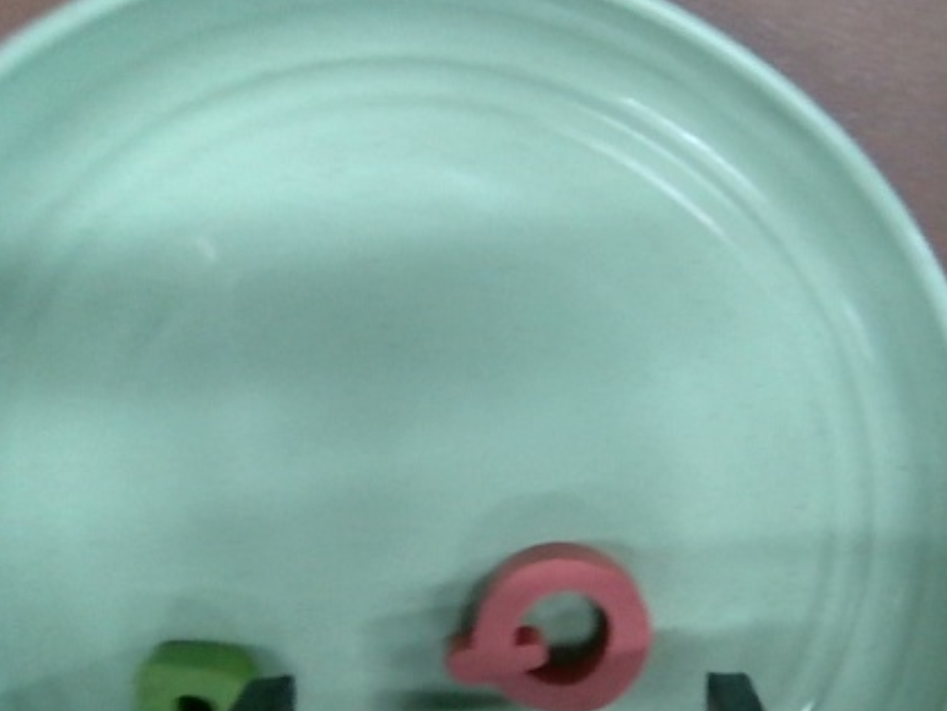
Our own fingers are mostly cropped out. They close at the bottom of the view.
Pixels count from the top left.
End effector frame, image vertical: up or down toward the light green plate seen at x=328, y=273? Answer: Direction: up.
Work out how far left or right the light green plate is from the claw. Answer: Roughly 2.9 centimetres to the left for the light green plate.
